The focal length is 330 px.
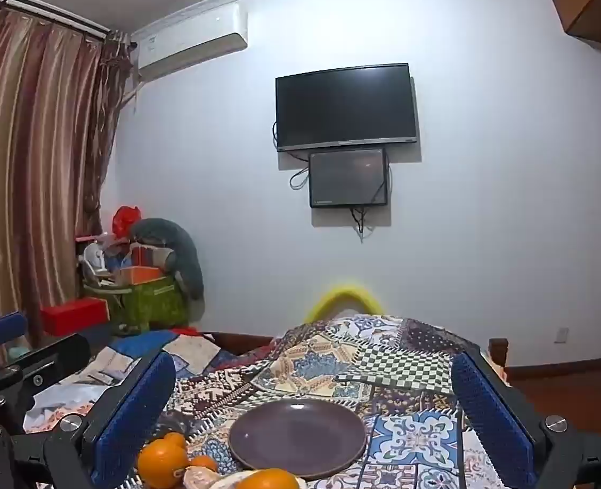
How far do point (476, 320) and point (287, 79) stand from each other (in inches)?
64.44

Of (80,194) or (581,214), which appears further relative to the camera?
(80,194)

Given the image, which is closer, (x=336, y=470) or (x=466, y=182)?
(x=336, y=470)

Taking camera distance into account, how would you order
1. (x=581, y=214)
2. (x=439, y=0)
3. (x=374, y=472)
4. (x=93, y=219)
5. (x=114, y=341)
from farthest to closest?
(x=93, y=219) → (x=439, y=0) → (x=581, y=214) → (x=114, y=341) → (x=374, y=472)

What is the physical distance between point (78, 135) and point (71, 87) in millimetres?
358

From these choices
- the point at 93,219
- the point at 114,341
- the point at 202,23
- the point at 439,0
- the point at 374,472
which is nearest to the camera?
the point at 374,472

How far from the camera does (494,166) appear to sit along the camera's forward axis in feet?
4.70

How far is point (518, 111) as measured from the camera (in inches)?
53.33

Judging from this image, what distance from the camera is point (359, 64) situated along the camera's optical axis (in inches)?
62.69

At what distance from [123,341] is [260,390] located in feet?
2.53

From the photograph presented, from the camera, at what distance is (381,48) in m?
1.55

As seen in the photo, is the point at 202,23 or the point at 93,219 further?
the point at 93,219

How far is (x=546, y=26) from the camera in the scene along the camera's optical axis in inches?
47.46

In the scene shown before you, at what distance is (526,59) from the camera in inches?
50.88

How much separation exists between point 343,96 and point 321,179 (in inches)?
17.95

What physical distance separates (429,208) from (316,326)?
3.184ft

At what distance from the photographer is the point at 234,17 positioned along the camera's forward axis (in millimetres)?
1648

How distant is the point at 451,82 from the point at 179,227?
5.669 ft

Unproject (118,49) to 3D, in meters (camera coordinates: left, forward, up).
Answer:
(1.368, 1.879, 1.472)

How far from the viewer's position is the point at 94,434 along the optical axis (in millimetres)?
60

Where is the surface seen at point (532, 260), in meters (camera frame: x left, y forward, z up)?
(-1.198, 1.406, -0.067)

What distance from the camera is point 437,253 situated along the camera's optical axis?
156.4 centimetres

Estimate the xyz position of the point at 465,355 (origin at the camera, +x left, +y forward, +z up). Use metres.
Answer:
(-0.056, 0.098, -0.038)
